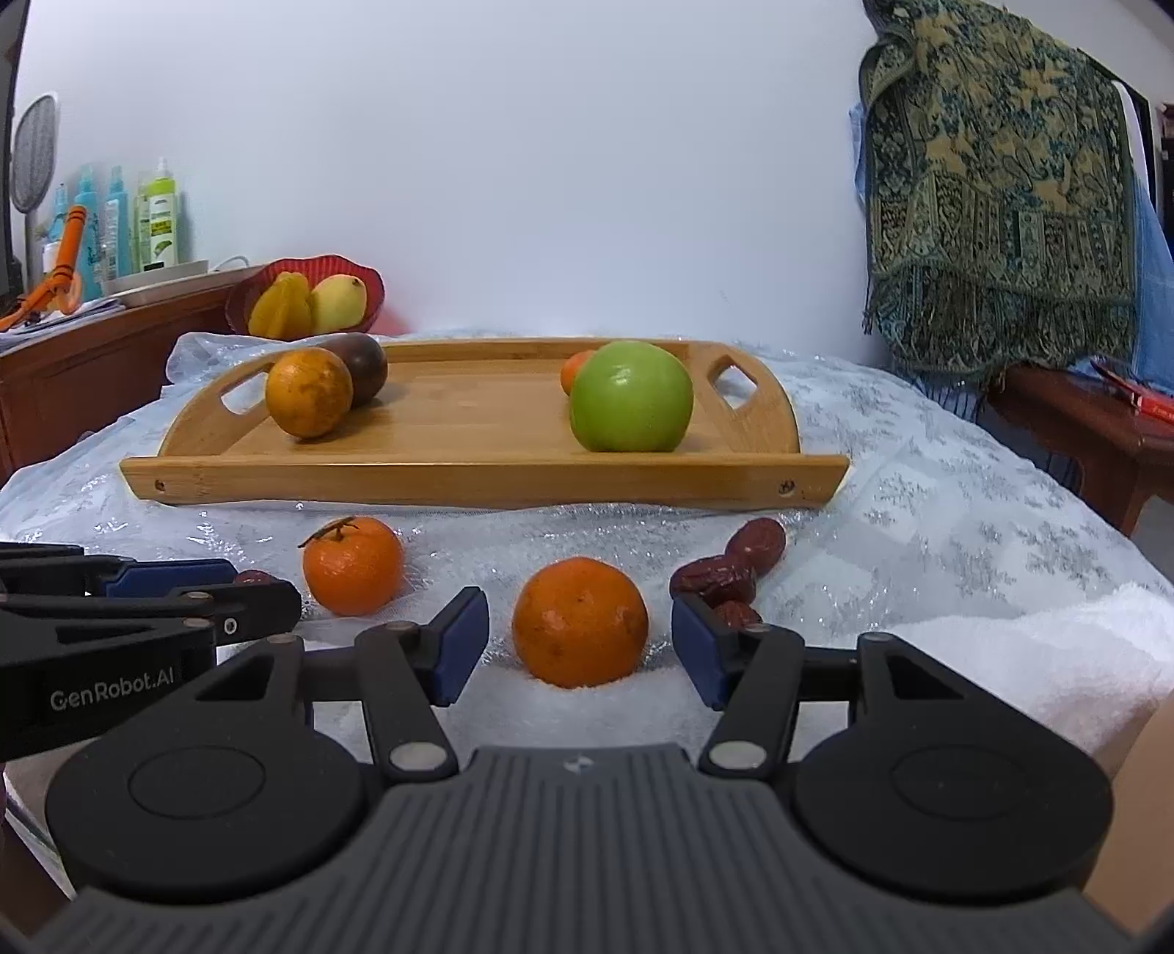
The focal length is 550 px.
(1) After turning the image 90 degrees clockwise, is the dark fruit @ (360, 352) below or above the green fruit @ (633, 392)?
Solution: above
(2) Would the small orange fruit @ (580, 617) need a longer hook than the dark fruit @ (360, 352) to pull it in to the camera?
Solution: no
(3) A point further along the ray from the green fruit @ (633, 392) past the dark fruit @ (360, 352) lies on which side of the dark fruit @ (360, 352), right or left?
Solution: left
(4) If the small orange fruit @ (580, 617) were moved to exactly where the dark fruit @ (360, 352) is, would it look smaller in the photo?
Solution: yes
